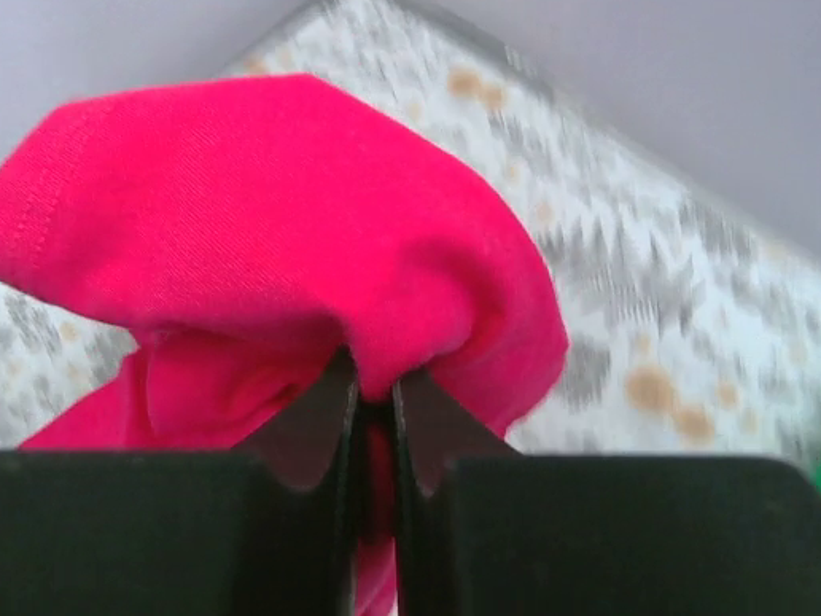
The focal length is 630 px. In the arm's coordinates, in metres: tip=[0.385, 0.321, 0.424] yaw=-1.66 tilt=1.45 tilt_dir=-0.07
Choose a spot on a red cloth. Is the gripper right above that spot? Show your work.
Red cloth: pixel (250, 223)
Spot straight below the gripper: (378, 343)
Error right in the image ≈ -0.018 m
Error up in the image ≈ 0.005 m
Image right, in the arm's axes = (cos(yaw), sin(yaw)) = (cos(-1.66), sin(-1.66)) = (-0.089, -0.996)
Image up, in the arm's axes = (-sin(yaw), cos(yaw)) = (0.996, -0.089)
Move = error right · image right + error up · image up = -0.018 · (-0.089, -0.996) + 0.005 · (0.996, -0.089) = (0.007, 0.017) m
New position = tip + move = (0.385, 0.321) + (0.007, 0.017) = (0.392, 0.338) m
Distance to move = √(0.007² + 0.017²) = 0.018 m
Lined up (within 0.02 m)? 0.018 < 0.02, so yes
